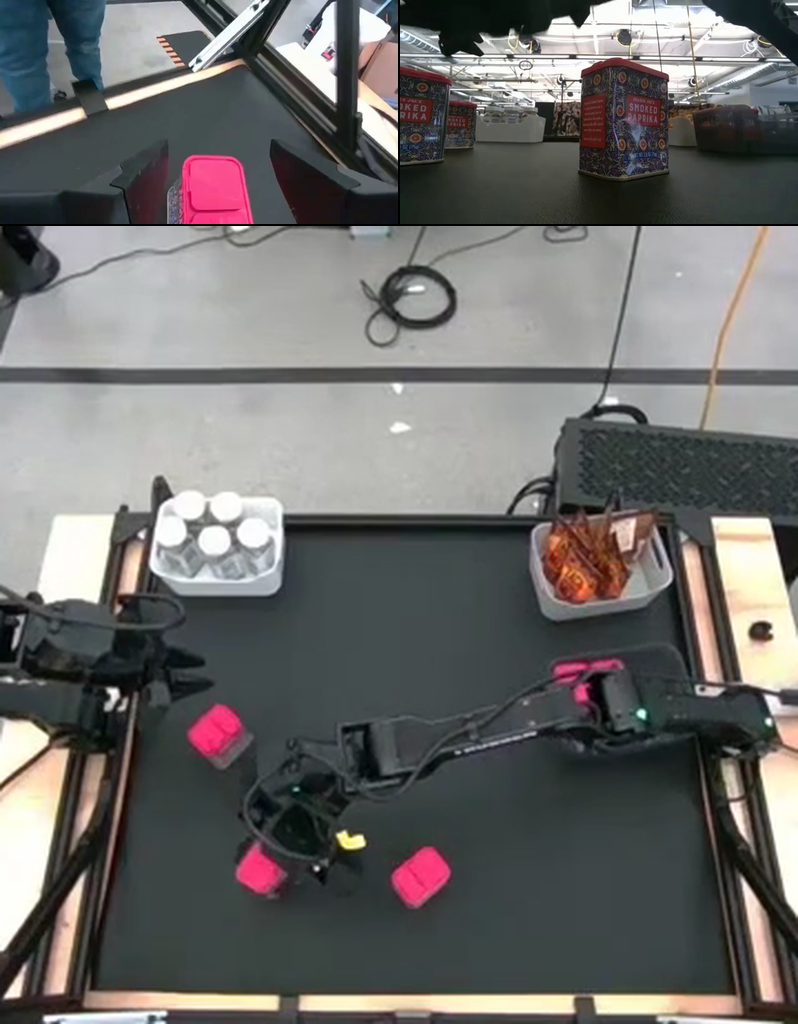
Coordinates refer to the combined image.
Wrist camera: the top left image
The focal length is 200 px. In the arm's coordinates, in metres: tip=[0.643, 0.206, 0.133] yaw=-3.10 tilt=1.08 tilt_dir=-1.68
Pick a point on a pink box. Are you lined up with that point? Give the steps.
Pink box: at (211, 186)
Spot straight below the gripper: (199, 176)
Gap right in the picture: about 0.009 m
Gap up in the picture: about -0.005 m
Picture right, in the arm's axes = (cos(yaw), sin(yaw)) = (cos(-3.10), sin(-3.10)) = (-0.999, -0.042)
Picture up, in the arm's axes = (-sin(yaw), cos(yaw)) = (0.042, -0.999)
Move = gap right * picture right + gap up * picture up = 0.009 * (-0.999, -0.042) + (-0.005) * (0.042, -0.999) = (-0.009, 0.005) m
Goal = tip + move = (0.643, 0.206) + (-0.009, 0.005) = (0.634, 0.211) m
Length of the move = sqrt((-0.009)^2 + 0.005^2) = 0.010 m
Lined up (within 0.02 m)? 0.010 < 0.02, so yes
